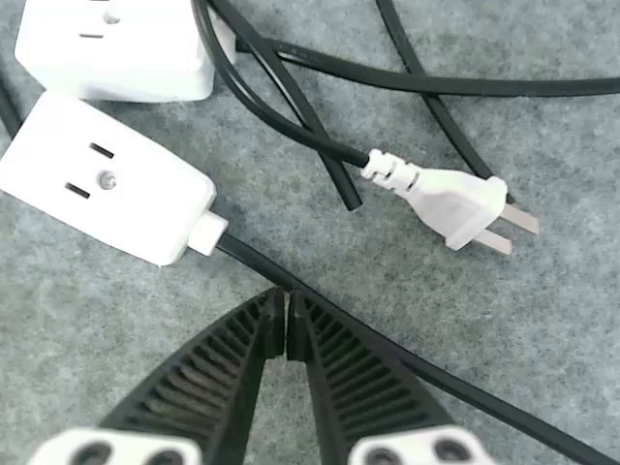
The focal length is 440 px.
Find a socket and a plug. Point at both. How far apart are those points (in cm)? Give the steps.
Socket: at (108, 189), depth ~ 11.3 cm
Plug: at (455, 205), depth ~ 12.3 cm
Offset in the image plane ~ 9.3 cm
Depth offset = 12.3 - 11.3 = 1.0 cm
Distance = sqrt(offset in the image plane**2 + depth offset**2) = sqrt(9.3**2 + 1.0**2) = 9.4 cm
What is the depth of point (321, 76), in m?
0.142
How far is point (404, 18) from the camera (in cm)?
14.6
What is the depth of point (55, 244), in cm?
13.3
